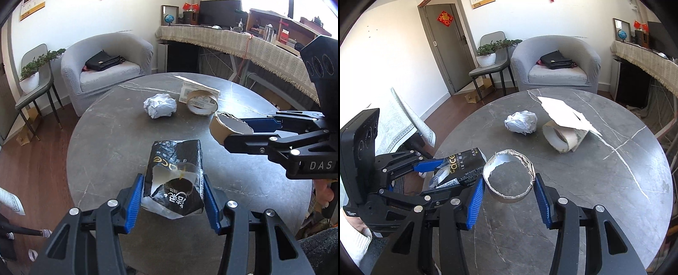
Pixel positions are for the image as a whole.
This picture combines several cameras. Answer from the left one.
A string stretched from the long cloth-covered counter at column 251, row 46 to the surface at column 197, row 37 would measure 516 millimetres.
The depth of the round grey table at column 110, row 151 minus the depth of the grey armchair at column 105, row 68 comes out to -754 millimetres.
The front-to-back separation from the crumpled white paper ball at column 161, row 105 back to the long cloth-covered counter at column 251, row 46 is 404 millimetres.
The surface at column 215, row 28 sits 802 millimetres from the camera.
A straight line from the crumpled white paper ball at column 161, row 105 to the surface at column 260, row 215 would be 181 millimetres long.
